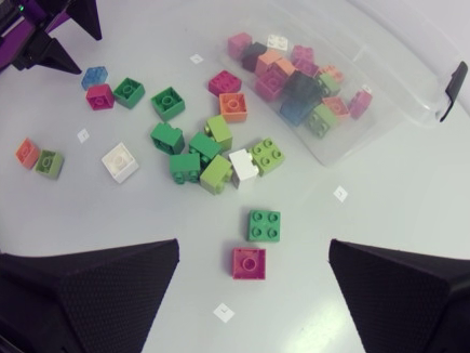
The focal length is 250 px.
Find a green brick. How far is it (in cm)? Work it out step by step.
Position in the image: (265, 220)
Edge pixels: (249, 225), (279, 225)
Apparent size = 279 - 249 = 30 px
True size ≈ 3.1 cm
Depth = focal length * true size / apparent size = 250 * 3.1 / 30 = 25.8 cm
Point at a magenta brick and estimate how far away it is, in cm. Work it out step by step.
Position in the image: (249, 256)
Edge pixels: (232, 264), (265, 264)
Apparent size = 265 - 232 = 33 px
True size ≈ 3.3 cm
Depth = focal length * true size / apparent size = 250 * 3.3 / 33 = 25.0 cm
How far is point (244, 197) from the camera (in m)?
0.275
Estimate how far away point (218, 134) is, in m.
0.260
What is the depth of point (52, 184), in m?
0.239
